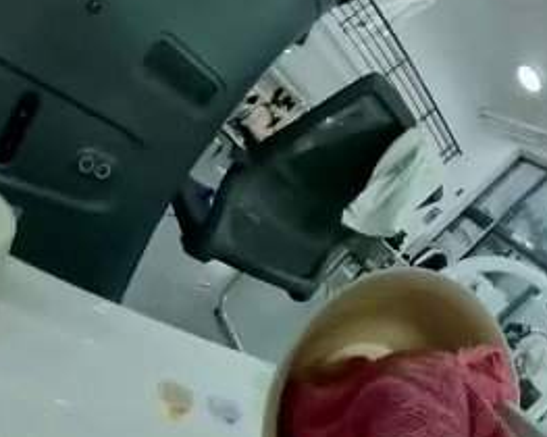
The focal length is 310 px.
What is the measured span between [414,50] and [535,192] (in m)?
3.735

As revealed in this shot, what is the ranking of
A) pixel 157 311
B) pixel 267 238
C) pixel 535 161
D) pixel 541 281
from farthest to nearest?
pixel 535 161 > pixel 157 311 > pixel 267 238 > pixel 541 281

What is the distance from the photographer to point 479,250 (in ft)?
17.857

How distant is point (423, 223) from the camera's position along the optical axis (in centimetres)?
663.4

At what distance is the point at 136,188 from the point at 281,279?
22.91 inches

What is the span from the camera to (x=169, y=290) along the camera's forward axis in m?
1.450

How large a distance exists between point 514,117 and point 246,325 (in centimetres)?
755.8

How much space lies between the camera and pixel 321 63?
18.380ft

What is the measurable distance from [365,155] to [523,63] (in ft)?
21.731

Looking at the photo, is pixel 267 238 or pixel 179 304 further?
pixel 179 304

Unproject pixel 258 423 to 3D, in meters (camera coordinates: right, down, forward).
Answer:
(-0.034, 0.236, 0.339)

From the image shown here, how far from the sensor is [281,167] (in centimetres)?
87.5

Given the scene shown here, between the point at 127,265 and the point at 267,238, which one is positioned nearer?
the point at 127,265

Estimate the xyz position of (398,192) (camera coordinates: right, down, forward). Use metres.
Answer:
(0.300, -0.077, 0.772)

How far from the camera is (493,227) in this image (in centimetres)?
547.0

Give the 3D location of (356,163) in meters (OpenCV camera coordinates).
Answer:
(0.209, -0.151, 0.850)

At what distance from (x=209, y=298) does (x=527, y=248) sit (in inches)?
228.85

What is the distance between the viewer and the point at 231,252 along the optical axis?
2.891 feet

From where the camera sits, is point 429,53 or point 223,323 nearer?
point 223,323

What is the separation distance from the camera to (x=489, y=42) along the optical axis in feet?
17.425

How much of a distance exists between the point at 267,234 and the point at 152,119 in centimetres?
51.4

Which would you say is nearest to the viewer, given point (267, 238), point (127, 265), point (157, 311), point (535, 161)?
point (127, 265)

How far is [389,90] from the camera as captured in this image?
70.4 cm
